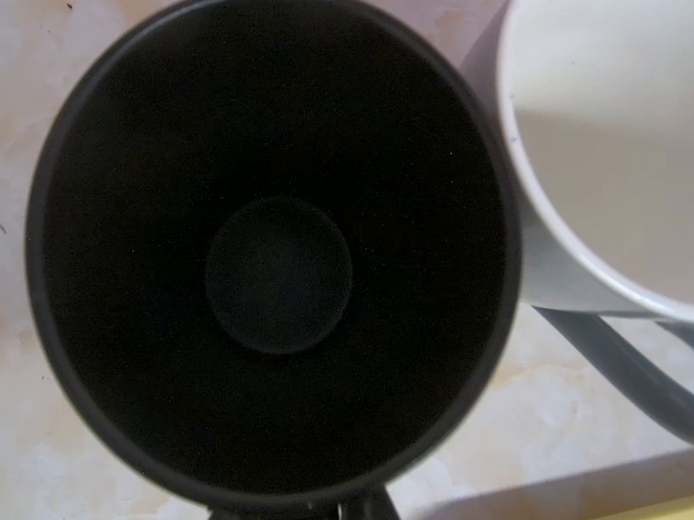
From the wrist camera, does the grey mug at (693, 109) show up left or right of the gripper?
Right.

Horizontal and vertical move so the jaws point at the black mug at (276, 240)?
Left: 7 mm; up: 14 mm.

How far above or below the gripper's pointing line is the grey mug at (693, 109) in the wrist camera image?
Up: 64 mm.

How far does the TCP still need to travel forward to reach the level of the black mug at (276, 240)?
79 mm.

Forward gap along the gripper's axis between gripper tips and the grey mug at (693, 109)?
53 mm.

